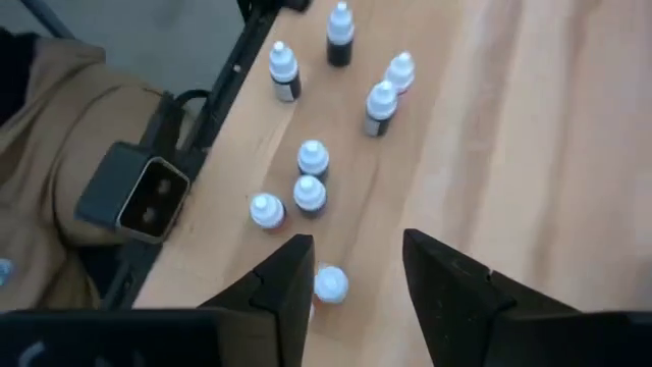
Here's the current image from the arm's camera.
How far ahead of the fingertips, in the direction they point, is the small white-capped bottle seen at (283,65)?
12.2 centimeters.
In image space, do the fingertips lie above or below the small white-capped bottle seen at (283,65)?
Below.
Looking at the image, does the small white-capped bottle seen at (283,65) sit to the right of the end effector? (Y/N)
N.
